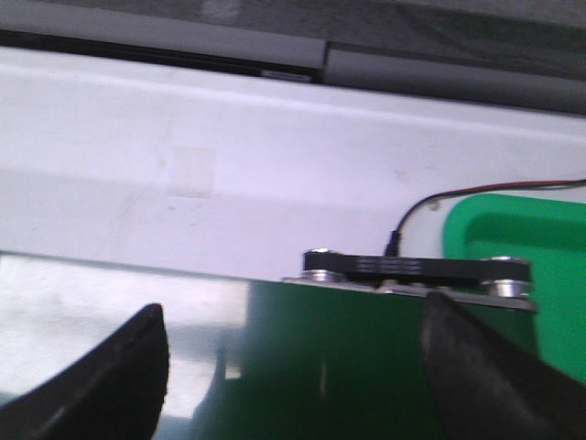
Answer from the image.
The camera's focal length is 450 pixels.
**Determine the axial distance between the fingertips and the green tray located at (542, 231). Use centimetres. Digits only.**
17.9

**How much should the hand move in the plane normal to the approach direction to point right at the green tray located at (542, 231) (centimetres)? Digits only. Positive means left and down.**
-16.2, 4.8

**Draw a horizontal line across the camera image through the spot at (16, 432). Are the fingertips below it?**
no

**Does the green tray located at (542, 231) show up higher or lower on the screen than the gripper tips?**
higher

